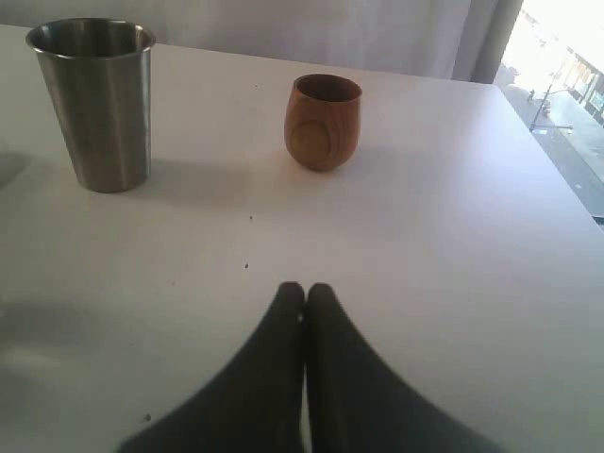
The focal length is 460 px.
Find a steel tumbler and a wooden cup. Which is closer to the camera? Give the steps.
Steel tumbler: at (95, 105), depth ≈ 33.6 cm
Wooden cup: at (323, 122), depth ≈ 41.6 cm
Depths: 33.6 < 41.6
Answer: steel tumbler
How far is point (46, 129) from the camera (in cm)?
47.5
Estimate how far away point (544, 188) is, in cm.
49.3
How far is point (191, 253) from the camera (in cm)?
35.1
